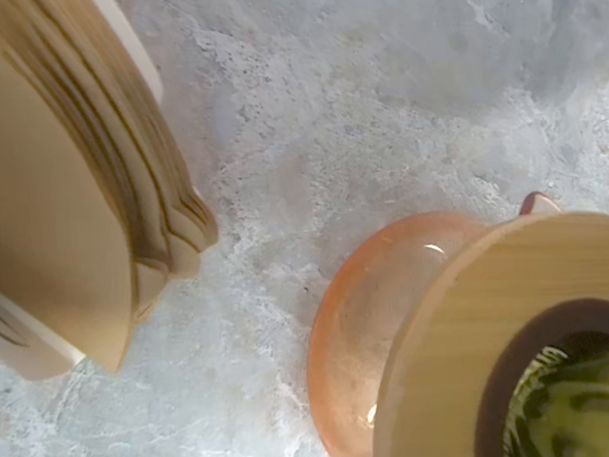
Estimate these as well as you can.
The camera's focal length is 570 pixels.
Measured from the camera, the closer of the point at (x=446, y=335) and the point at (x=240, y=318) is the point at (x=446, y=335).
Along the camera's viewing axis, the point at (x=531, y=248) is 12.6cm out.
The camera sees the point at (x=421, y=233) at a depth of 22.7cm.
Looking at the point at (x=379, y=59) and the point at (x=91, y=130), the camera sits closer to the point at (x=91, y=130).
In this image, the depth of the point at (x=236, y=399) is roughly 21.4cm.
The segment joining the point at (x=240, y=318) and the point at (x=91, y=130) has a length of 9.1cm.
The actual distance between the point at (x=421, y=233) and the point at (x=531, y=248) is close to 10.1cm.
